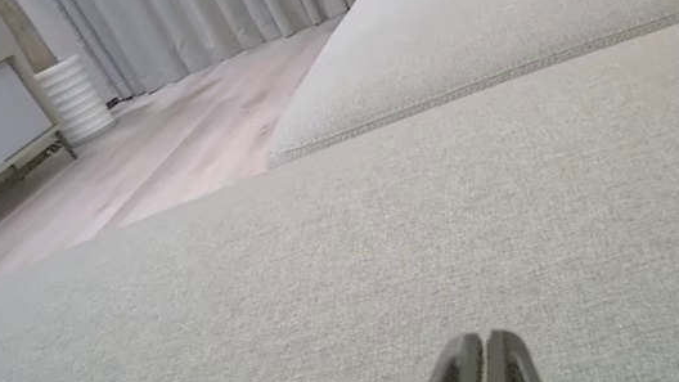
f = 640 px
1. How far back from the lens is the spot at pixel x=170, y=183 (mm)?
From where the picture was taken, the spot at pixel x=170, y=183 is about 2199 millimeters away.
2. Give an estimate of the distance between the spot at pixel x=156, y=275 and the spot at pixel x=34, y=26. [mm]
The direct distance between the spot at pixel x=156, y=275 and the spot at pixel x=34, y=26 works out to 3559 millimeters.
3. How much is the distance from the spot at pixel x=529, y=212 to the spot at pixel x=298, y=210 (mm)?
The direct distance between the spot at pixel x=529, y=212 and the spot at pixel x=298, y=210 works out to 152 millimeters.
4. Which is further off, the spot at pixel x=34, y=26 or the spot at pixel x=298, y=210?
Of the spot at pixel x=34, y=26 and the spot at pixel x=298, y=210, the more remote from the camera is the spot at pixel x=34, y=26.
